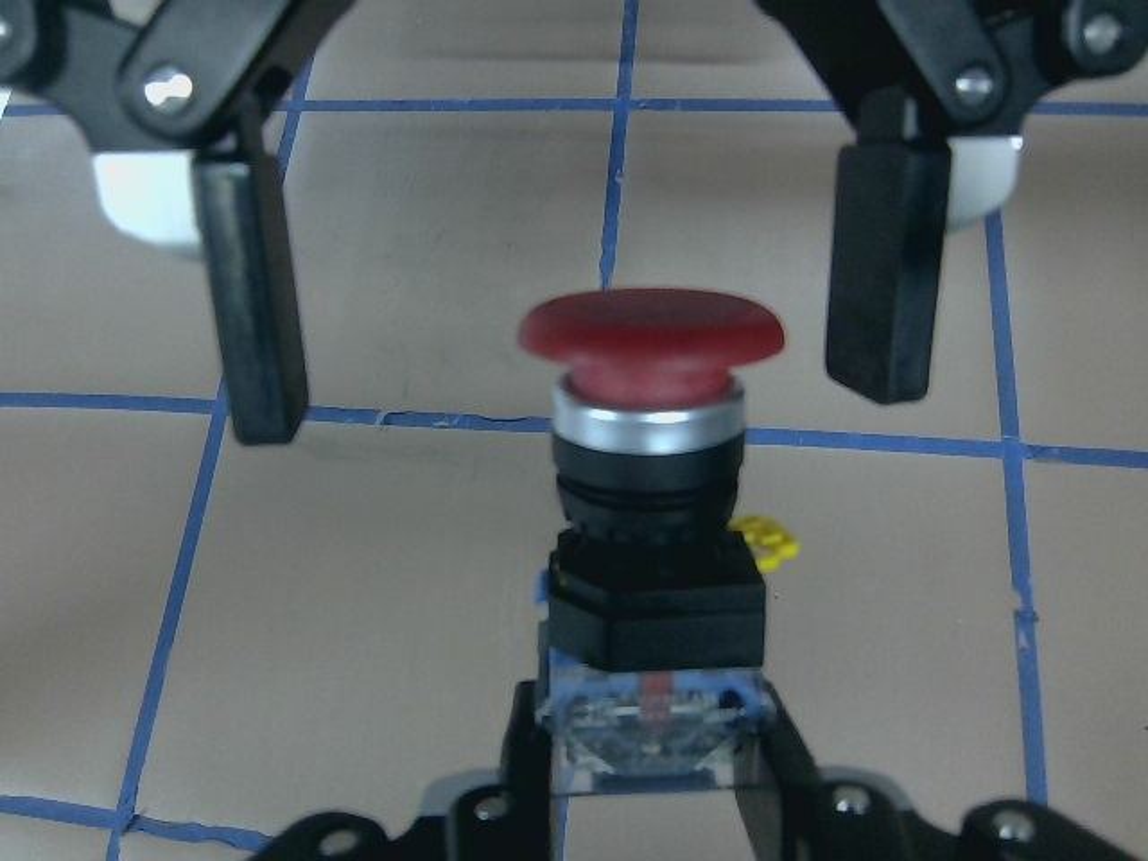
Lengthwise, the red cap comes in at around 39 mm.
